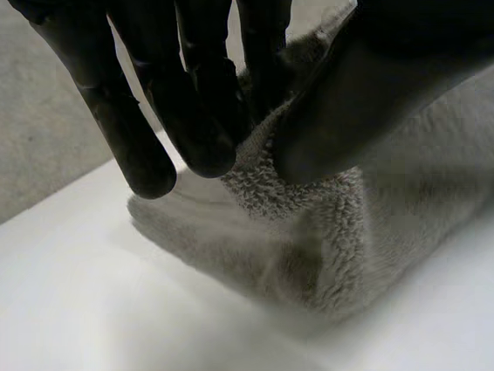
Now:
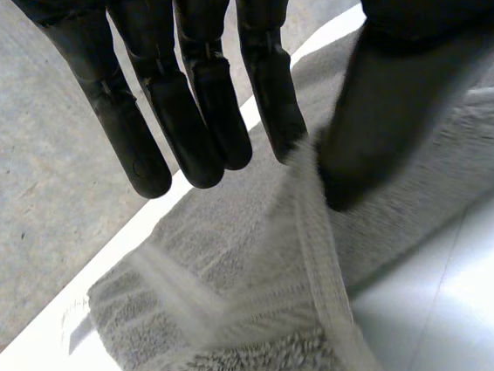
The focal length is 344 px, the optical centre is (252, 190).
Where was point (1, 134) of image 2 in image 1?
[31, 44]
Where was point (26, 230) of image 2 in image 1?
[34, 134]
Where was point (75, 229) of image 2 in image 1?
[76, 145]
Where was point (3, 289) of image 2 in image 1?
[4, 179]
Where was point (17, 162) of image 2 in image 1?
[39, 73]
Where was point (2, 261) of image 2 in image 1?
[8, 155]
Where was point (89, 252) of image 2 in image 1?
[83, 169]
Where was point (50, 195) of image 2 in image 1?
[61, 110]
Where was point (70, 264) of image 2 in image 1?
[64, 174]
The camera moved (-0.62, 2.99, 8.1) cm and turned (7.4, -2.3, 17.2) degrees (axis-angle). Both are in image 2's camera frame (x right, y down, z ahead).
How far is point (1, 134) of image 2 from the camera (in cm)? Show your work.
Match in image 1: (31, 44)
Lens distortion: small
Corrected for the turn = (31, 44) rotated by (-7.4, 2.3, -17.2) degrees = (32, 161)
Parallax in x = 32 - 1 = 31 px
Pixels from centre = 32 - 252 = -220 px
Depth = (focal length × move right - pixels from centre × move ahead) / parallax = (344 × (-0.62) - (-220) × 8.1) / 31 = (-213.28 - (-1782)) / 31 = 1568.72 / 31 = 50.6 cm
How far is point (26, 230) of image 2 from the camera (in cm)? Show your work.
Match in image 1: (34, 134)
Lens distortion: small
Corrected for the turn = (34, 134) rotated by (-7.4, 2.3, -17.2) degrees = (53, 242)
Parallax in x = 53 - 26 = 27 px
Pixels from centre = 53 - 252 = -199 px
Depth = (focal length × move right - pixels from centre × move ahead) / parallax = (344 × (-0.62) - (-199) × 8.1) / 27 = (-213.28 - (-1611.9)) / 27 = 1398.62 / 27 = 51.8 cm
